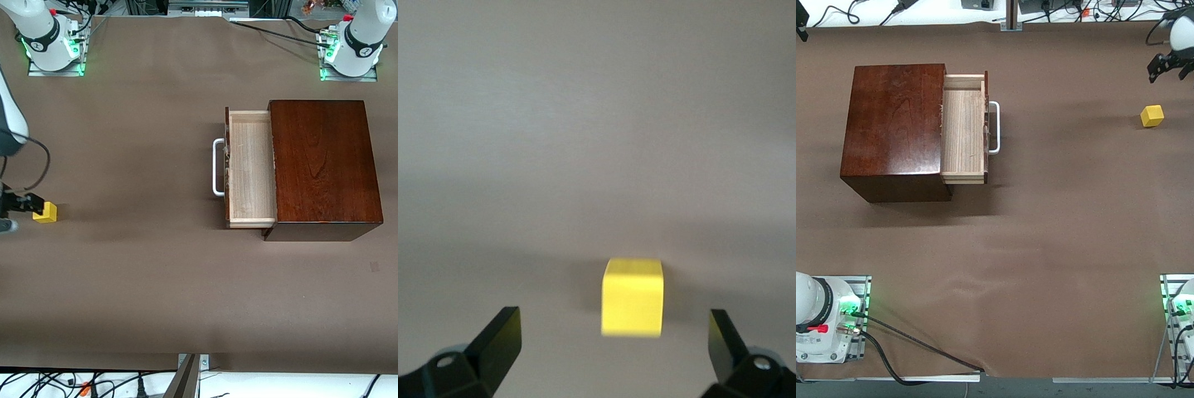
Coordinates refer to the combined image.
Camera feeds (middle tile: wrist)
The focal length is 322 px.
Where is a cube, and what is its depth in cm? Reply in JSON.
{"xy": [634, 297], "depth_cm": 25.5}
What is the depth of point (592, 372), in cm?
31.6
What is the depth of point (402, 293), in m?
0.316
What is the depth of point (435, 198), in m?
0.304
